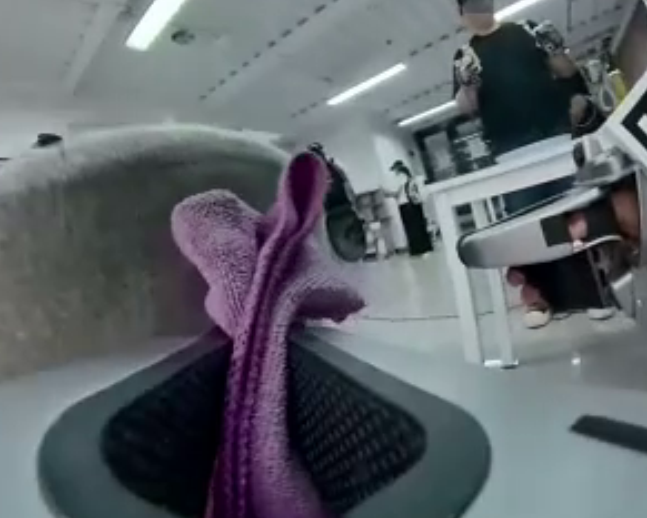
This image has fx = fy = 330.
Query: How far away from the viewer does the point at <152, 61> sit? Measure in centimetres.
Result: Approx. 287 centimetres.
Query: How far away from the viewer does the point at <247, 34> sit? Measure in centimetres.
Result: Approx. 293 centimetres.
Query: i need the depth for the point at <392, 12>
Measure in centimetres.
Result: Approx. 314 centimetres.
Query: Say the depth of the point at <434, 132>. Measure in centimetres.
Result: Approx. 552 centimetres.
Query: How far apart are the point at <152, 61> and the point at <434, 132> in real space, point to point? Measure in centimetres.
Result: Approx. 464 centimetres.
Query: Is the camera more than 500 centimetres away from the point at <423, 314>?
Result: Nope.
